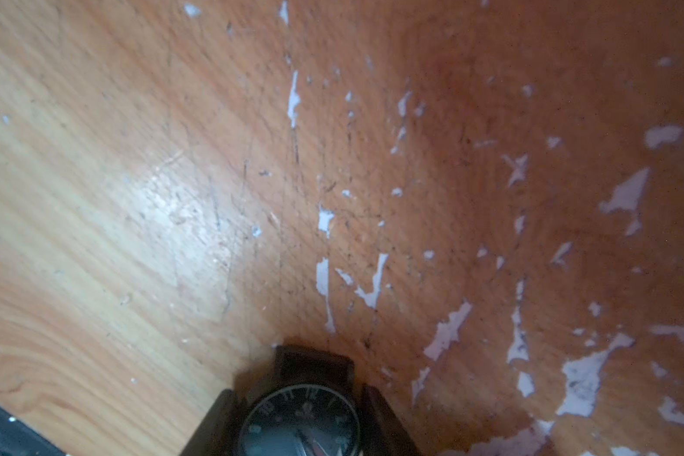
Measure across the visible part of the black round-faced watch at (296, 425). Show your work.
Real span ≈ 3.4 cm
Opposite edges: (242, 423), (360, 429)
Apparent span = sqrt((360 - 242)^2 + (429 - 423)^2) = 118 px
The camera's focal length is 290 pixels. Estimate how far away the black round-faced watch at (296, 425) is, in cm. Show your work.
Depth = focal length * real span / apparent span = 290 * 3.4 / 118 = 8.4 cm
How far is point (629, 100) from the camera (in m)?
0.077
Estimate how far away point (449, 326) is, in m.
0.093
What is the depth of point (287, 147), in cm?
8.2
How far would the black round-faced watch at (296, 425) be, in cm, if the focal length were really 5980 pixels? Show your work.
Depth = focal length * real span / apparent span = 5980 * 3.4 / 118 = 172.3 cm
